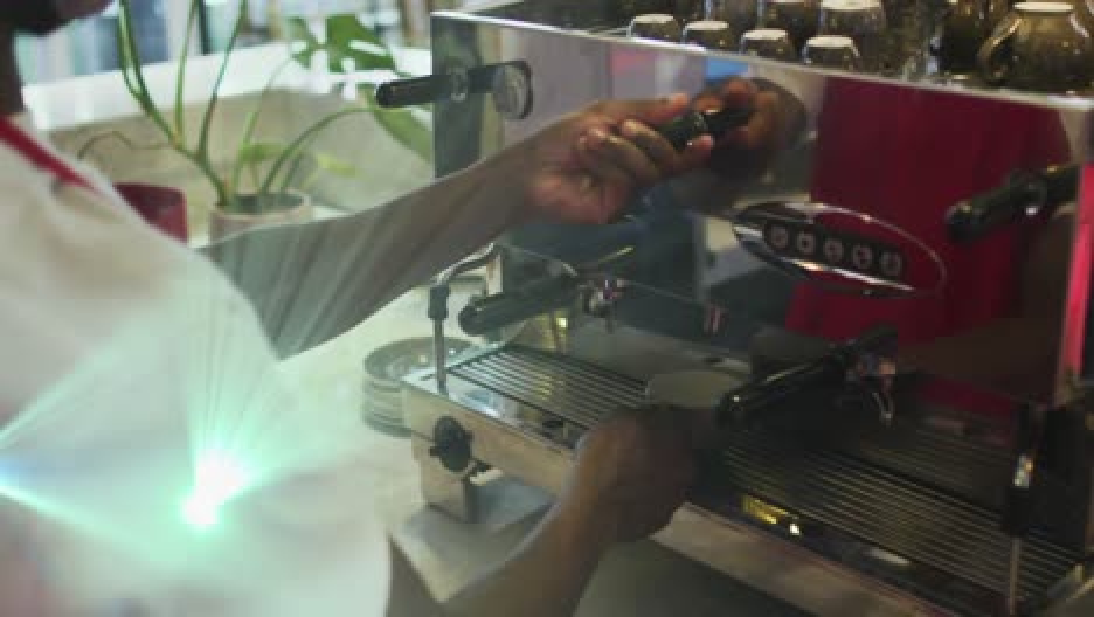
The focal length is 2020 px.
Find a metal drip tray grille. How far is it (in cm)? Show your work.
Location: (802, 473)
Endpoints: (471, 361), (1064, 571)
Apparent span = √((1064 − 471)² + (571 − 361)²) = 629 px
True span ≈ 53.6 cm
Distance = focal length × true span ÷ apparent span = 2020 × 53.6 ÷ 629 = 172.1 cm
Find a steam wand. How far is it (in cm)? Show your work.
Location: (442, 309)
Endpoints: (438, 389), (487, 246)
Apparent span = √((487 − 438)² + (389 − 246)²) = 151 px
True span ≈ 14.5 cm
Distance = focal length × true span ÷ apparent span = 2020 × 14.5 ÷ 151 = 194.0 cm
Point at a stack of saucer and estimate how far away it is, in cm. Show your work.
Location: (393, 375)
Endpoints: (365, 419), (428, 337)
Apparent span = √((428 − 365)² + (419 − 337)²) = 103 px
True span ≈ 11.0 cm
Distance = focal length × true span ÷ apparent span = 2020 × 11.0 ÷ 103 = 215.7 cm
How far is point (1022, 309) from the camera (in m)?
1.498
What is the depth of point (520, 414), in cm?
189.2
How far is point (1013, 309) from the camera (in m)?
1.505
